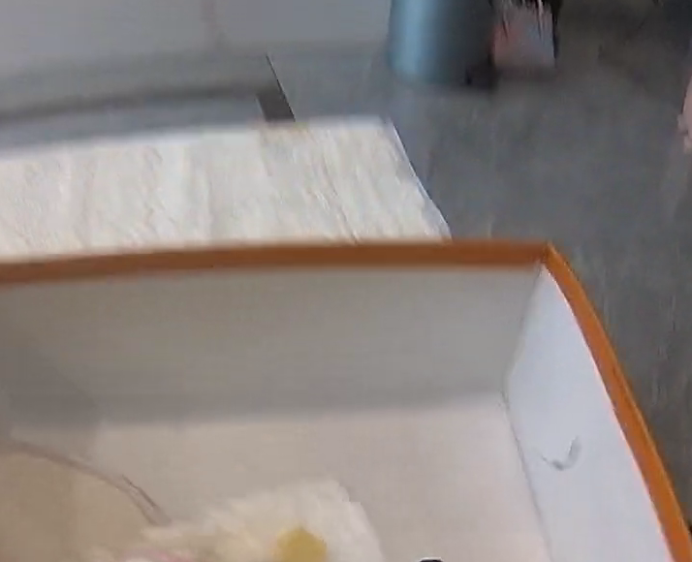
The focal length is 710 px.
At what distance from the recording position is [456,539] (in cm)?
34.8

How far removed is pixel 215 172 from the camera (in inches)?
22.51

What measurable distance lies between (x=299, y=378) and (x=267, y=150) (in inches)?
10.76

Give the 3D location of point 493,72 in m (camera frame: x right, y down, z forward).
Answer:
(0.378, -0.521, 1.739)

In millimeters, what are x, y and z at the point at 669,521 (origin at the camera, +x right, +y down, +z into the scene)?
(124, 83, 242)

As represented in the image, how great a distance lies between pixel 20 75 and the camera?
1.609 meters

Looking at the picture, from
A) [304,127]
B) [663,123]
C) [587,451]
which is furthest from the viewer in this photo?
[663,123]

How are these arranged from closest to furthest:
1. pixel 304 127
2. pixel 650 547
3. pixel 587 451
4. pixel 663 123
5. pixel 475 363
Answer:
pixel 650 547 < pixel 587 451 < pixel 475 363 < pixel 304 127 < pixel 663 123

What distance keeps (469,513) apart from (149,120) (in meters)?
1.300

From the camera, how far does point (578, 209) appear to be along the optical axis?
1355 millimetres

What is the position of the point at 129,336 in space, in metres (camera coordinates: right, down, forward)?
(-0.106, 0.026, 0.346)

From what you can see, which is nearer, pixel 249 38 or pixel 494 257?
pixel 494 257

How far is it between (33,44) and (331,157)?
1.297m

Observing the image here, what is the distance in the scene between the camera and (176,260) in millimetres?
324

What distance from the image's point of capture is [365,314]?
358 millimetres

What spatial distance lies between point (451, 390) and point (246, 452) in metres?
0.120

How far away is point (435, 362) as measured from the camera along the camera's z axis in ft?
1.277

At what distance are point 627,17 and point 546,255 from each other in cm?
212.2

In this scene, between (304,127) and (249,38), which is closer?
(304,127)

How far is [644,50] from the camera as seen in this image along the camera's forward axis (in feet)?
6.831

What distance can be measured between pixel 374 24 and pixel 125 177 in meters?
1.337

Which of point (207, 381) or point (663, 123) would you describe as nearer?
point (207, 381)

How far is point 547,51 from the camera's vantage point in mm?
1742
